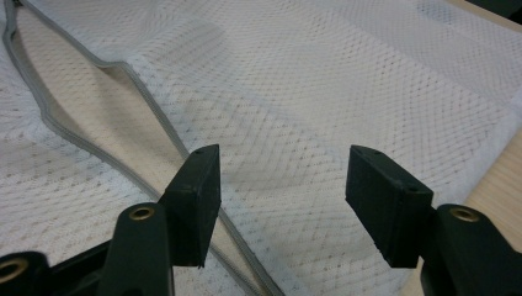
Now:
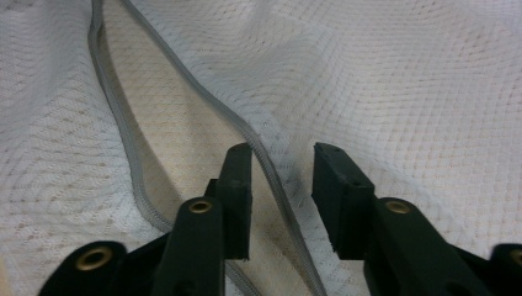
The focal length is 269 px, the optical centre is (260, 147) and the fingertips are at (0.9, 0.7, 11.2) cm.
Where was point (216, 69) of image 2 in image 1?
[116, 51]
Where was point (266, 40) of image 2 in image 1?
[156, 29]
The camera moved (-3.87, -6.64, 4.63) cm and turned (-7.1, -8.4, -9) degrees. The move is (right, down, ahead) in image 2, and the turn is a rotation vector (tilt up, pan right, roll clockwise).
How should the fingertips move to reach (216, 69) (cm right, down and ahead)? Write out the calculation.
In image 1: (116, 51)
Lens distortion: small
With the camera's turn undone = (116, 51) rotated by (7.1, 8.4, 9) degrees = (176, 0)
Disparity in y = 0 - 69 = -69 px
Pixels from centre = 0 - 147 = -147 px
Depth = (focal length * move down - pixels from centre * move ahead) / disparity = (269 * (-6.64) - (-147) * 4.63) / (-69) = (-1786.16 - (-680.61)) / (-69) = -1105.55 / (-69) = 16.0 cm
Right of the camera = (x - centre x) * depth / focal length = (216 - 260) * 16.0 / 269 = -2.6 cm
Down from the camera = (y - centre y) * depth / focal length = (69 - 147) * 16.0 / 269 = -4.6 cm
From the fingertips = (right, down, depth) - fingertips = (-2.6, -4.6, 16.0) - (0.9, 0.7, 11.2) = (-3.5, -5.3, 4.8) cm
Between the fingers? no
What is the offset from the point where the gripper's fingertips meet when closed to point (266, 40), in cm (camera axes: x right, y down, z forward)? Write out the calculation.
In image 1: (156, 29)
Lens distortion: small
With the camera's turn undone = (156, 29) rotated by (7.1, 8.4, 9) degrees = (216, -20)
Disparity in y = -20 - 40 = -60 px
Pixels from centre = -20 - 147 = -167 px
Depth = (focal length * move down - pixels from centre * move ahead) / disparity = (269 * (-6.64) - (-167) * 4.63) / (-60) = (-1786.16 - (-773.21)) / (-60) = -1012.95 / (-60) = 16.9 cm
Right of the camera = (x - centre x) * depth / focal length = (266 - 260) * 16.9 / 269 = 0.4 cm
Down from the camera = (y - centre y) * depth / focal length = (40 - 147) * 16.9 / 269 = -6.7 cm
From the fingertips = (right, down, depth) - fingertips = (0.4, -6.7, 16.9) - (0.9, 0.7, 11.2) = (-0.5, -7.4, 5.7) cm
Between the fingers? no
